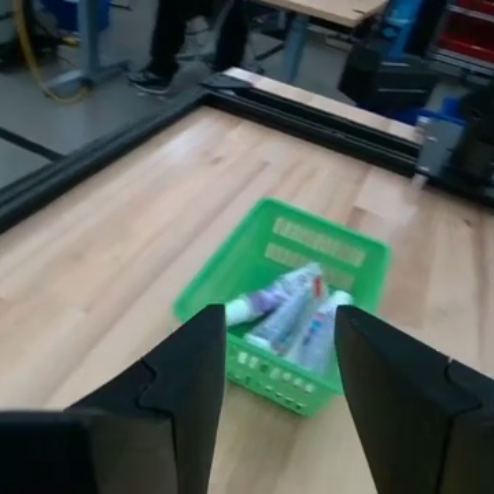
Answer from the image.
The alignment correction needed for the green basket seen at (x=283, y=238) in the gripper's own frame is 2.3 cm right and 6.3 cm down.
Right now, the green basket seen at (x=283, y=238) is 26.9 cm from the gripper tips.
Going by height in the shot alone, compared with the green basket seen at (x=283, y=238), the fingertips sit lower.
